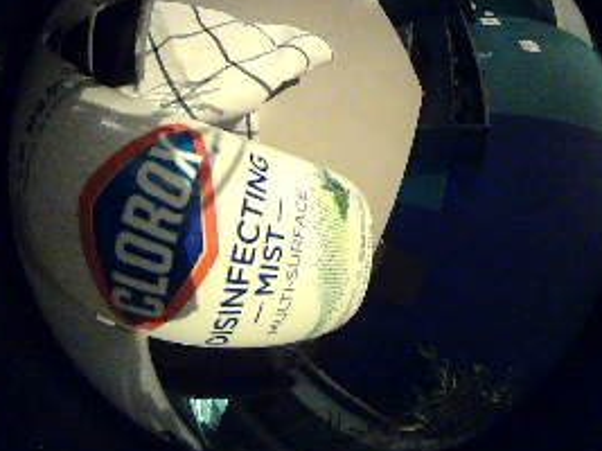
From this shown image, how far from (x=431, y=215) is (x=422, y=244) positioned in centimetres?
24.7

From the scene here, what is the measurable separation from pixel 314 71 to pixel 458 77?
4.461 feet

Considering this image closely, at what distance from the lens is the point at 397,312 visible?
1.241m

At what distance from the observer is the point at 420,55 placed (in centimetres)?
86.6

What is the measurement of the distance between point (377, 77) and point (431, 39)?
2143mm

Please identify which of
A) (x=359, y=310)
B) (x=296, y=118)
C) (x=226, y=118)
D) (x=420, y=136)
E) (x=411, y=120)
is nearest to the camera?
(x=226, y=118)

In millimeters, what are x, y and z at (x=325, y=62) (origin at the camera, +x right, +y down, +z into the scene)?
(24, -174, 126)

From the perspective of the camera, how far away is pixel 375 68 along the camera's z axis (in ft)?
0.809

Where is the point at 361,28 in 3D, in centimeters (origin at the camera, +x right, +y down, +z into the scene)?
(12.9, -41.9, 18.5)

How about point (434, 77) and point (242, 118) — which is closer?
point (242, 118)

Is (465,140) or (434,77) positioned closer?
(465,140)

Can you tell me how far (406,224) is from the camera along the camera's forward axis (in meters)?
1.308

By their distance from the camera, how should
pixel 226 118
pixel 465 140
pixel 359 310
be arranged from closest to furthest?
pixel 226 118 < pixel 465 140 < pixel 359 310

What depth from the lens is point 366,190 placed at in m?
0.346

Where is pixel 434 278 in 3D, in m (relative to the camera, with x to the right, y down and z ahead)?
(0.982, 0.481, 1.088)

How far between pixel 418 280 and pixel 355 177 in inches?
51.76

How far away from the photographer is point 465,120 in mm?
595

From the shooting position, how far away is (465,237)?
0.920 meters

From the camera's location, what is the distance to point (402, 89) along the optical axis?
0.329 m

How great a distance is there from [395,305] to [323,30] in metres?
1.673

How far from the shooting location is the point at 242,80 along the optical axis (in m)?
0.093

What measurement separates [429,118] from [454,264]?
1173mm
